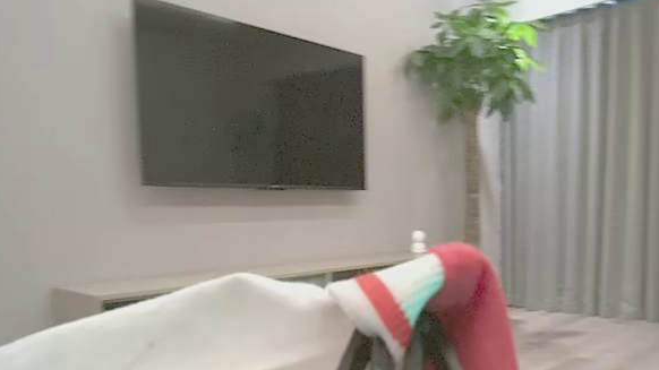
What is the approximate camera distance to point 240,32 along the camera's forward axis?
273.6cm

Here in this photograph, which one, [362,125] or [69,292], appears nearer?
[69,292]

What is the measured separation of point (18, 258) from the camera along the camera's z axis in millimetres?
2096

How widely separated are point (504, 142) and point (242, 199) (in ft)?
7.41

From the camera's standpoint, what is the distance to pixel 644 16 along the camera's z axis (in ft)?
11.39

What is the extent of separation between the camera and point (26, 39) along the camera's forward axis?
87.28 inches

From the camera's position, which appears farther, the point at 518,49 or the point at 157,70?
the point at 518,49

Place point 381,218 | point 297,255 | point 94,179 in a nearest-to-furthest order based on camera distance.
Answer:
point 94,179
point 297,255
point 381,218

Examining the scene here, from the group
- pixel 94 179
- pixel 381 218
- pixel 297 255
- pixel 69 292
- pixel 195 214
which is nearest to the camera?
pixel 69 292

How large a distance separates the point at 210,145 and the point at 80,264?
72.4 cm

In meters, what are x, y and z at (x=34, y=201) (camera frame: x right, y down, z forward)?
(-1.060, 0.071, 2.156)

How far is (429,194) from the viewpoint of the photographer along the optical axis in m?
3.58

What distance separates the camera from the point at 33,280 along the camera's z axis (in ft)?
6.93

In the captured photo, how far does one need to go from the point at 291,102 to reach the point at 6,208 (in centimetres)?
131.5

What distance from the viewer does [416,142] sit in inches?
140.12

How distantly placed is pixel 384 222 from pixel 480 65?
1.07 meters

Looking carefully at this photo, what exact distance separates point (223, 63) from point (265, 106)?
260 mm

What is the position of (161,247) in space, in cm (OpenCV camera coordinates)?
(-70.2, 26.9, 243.2)

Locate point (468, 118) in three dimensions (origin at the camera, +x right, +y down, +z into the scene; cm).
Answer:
(87.2, -41.5, 354.8)

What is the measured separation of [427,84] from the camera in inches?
144.36

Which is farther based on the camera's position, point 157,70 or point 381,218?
point 381,218

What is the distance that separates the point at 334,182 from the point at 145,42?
107.6 centimetres

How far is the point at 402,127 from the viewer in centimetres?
348.6
